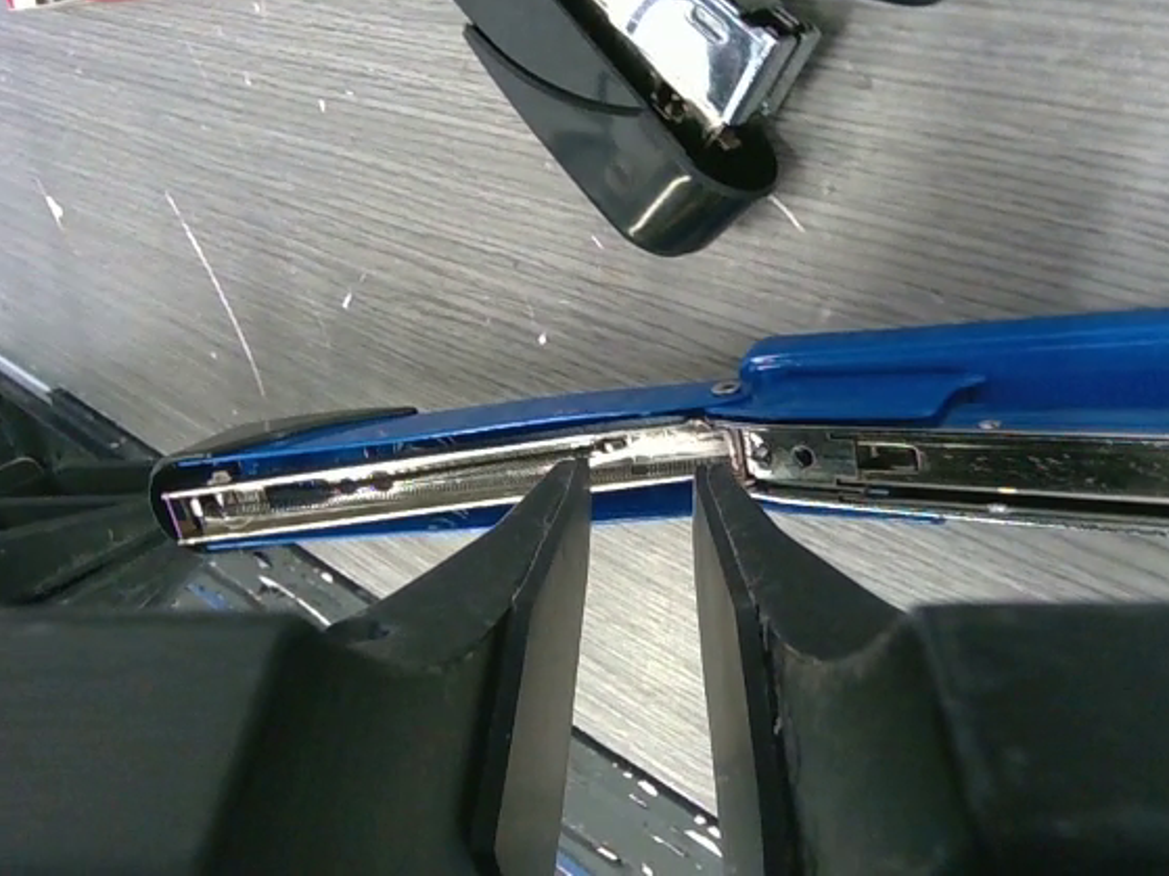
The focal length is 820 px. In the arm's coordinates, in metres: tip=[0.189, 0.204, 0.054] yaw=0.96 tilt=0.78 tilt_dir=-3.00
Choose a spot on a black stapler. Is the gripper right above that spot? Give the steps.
Black stapler: pixel (636, 49)
Spot straight below the gripper: (675, 458)
Error right in the picture ≈ -0.013 m
Error up in the picture ≈ 0.075 m
Picture right, in the arm's axes = (cos(yaw), sin(yaw)) = (cos(0.96), sin(0.96)) = (0.574, 0.819)
Picture up, in the arm's axes = (-sin(yaw), cos(yaw)) = (-0.819, 0.574)
Move = error right × picture right + error up × picture up = -0.013 × (0.574, 0.819) + 0.075 × (-0.819, 0.574) = (-0.069, 0.032) m
Goal = tip + move = (0.189, 0.204) + (-0.069, 0.032) = (0.120, 0.236) m
Length of the move = √((-0.069)² + 0.032²) = 0.076 m
Lined up (within 0.02 m)? 0.076 ≥ 0.02, so no
